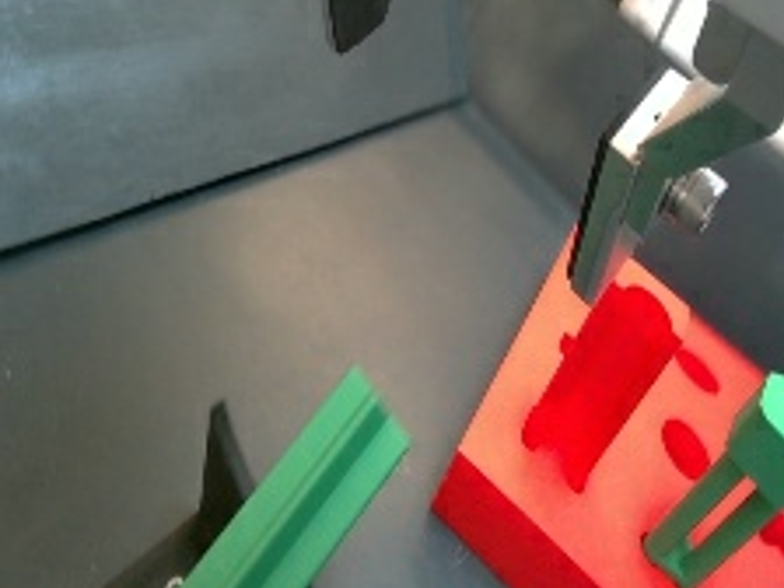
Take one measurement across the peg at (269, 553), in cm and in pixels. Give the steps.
Real size ~ 3.8 cm
Edges: (228, 521), (310, 586)
Apparent size = sqrt((310 - 228)**2 + (586 - 521)**2) = 105 px
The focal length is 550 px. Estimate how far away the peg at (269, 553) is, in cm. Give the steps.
Depth = focal length * real size / apparent size = 550 * 3.8 / 105 = 19.9 cm
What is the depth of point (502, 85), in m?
0.60
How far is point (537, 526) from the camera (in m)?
0.29
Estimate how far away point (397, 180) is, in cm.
49.8
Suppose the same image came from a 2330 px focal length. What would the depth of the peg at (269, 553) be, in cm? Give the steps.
Depth = focal length * real size / apparent size = 2330 * 3.8 / 105 = 84.3 cm
